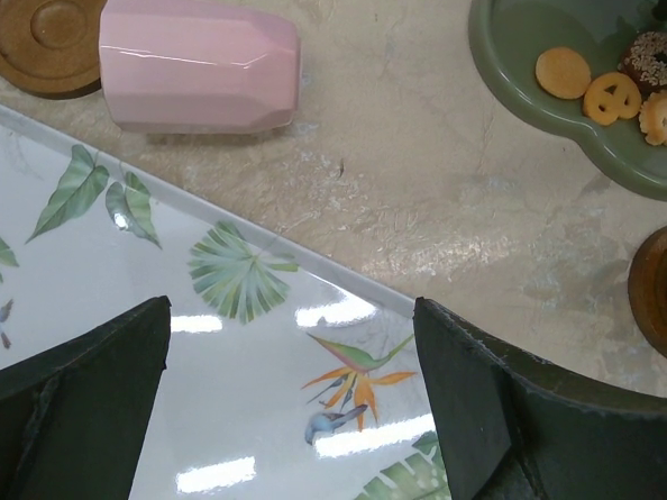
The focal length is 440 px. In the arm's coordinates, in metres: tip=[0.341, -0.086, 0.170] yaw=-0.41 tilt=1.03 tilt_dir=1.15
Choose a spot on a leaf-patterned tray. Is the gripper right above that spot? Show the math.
Leaf-patterned tray: pixel (291, 398)
Going straight down, the gripper lands at: (293, 311)
Error right in the image ~ -0.001 m
Error up in the image ~ -0.056 m
Image right, in the arm's axes = (cos(yaw), sin(yaw)) = (cos(-0.41), sin(-0.41)) = (0.917, -0.399)
Image up, in the arm's axes = (-sin(yaw), cos(yaw)) = (0.399, 0.917)
Move = error right * image right + error up * image up = -0.001 * (0.917, -0.399) + (-0.056) * (0.399, 0.917) = (-0.023, -0.051) m
Target = tip + move = (0.341, -0.086) + (-0.023, -0.051) = (0.318, -0.137) m
Distance to move = sqrt((-0.023)**2 + (-0.051)**2) = 0.056 m
Lined up (within 0.02 m)? 0.056 >= 0.02, so no
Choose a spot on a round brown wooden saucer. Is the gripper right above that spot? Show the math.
Round brown wooden saucer: pixel (39, 14)
Going straight down, the gripper lands at: (293, 311)
Error right in the image ~ -0.188 m
Error up in the image ~ 0.212 m
Image right, in the arm's axes = (cos(yaw), sin(yaw)) = (cos(-0.41), sin(-0.41)) = (0.917, -0.399)
Image up, in the arm's axes = (-sin(yaw), cos(yaw)) = (0.399, 0.917)
Move = error right * image right + error up * image up = -0.188 * (0.917, -0.399) + 0.212 * (0.399, 0.917) = (-0.088, 0.269) m
Target = tip + move = (0.341, -0.086) + (-0.088, 0.269) = (0.253, 0.183) m
Distance to move = sqrt((-0.088)**2 + 0.269**2) = 0.283 m
Lined up (within 0.02 m)? 0.283 >= 0.02, so no
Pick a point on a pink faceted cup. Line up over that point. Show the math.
Pink faceted cup: pixel (191, 66)
Going straight down, the gripper lands at: (293, 311)
Error right in the image ~ -0.058 m
Error up in the image ~ 0.133 m
Image right, in the arm's axes = (cos(yaw), sin(yaw)) = (cos(-0.41), sin(-0.41)) = (0.917, -0.399)
Image up, in the arm's axes = (-sin(yaw), cos(yaw)) = (0.399, 0.917)
Move = error right * image right + error up * image up = -0.058 * (0.917, -0.399) + 0.133 * (0.399, 0.917) = (0.000, 0.145) m
Target = tip + move = (0.341, -0.086) + (0.000, 0.145) = (0.341, 0.059) m
Distance to move = sqrt(0.000**2 + 0.145**2) = 0.145 m
Lined up before moving (within 0.02 m)? 0.145 >= 0.02, so no
